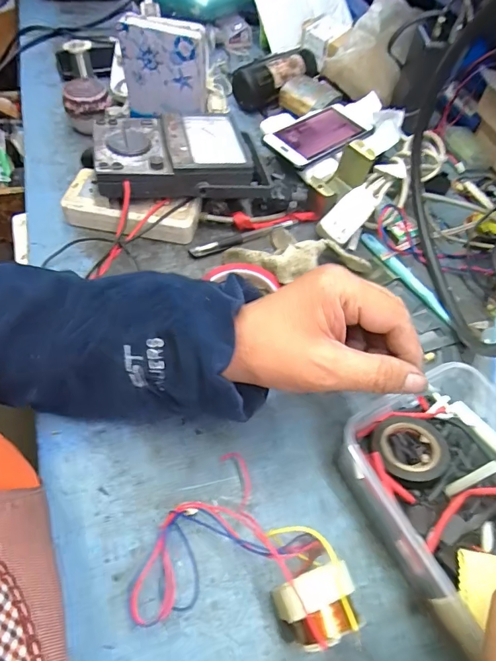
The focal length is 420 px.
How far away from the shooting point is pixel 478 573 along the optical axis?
26.8 centimetres

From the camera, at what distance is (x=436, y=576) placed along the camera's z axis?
26.6 cm

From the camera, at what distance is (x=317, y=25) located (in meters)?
0.68

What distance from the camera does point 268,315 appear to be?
0.870ft

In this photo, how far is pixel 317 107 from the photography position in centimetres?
60.9

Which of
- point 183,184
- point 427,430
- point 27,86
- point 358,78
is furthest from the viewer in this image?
point 27,86

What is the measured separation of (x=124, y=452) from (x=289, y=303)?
0.19 meters

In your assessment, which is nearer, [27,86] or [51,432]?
[51,432]

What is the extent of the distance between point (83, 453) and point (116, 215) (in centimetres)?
26.0

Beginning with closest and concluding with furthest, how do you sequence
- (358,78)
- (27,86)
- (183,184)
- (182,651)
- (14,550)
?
1. (14,550)
2. (182,651)
3. (183,184)
4. (358,78)
5. (27,86)

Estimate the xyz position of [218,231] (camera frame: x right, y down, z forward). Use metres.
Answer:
(-0.035, -0.119, 0.501)

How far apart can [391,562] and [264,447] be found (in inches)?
5.02

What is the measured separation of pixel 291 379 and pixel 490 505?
180 millimetres

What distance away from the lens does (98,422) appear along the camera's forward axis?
35.7cm

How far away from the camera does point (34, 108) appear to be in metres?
0.65

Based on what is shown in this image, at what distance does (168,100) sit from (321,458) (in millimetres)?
460

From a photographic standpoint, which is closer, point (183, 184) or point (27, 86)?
point (183, 184)

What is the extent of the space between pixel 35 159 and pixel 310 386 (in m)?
0.54

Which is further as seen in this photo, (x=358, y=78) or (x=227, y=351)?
(x=358, y=78)

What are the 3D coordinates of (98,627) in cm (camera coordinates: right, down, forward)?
(-10.0, 19.9, 27.9)

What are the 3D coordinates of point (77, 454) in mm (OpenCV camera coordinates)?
(-140, 102, 342)

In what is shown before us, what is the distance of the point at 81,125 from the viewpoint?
57.9 cm

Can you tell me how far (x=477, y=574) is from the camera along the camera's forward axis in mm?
267
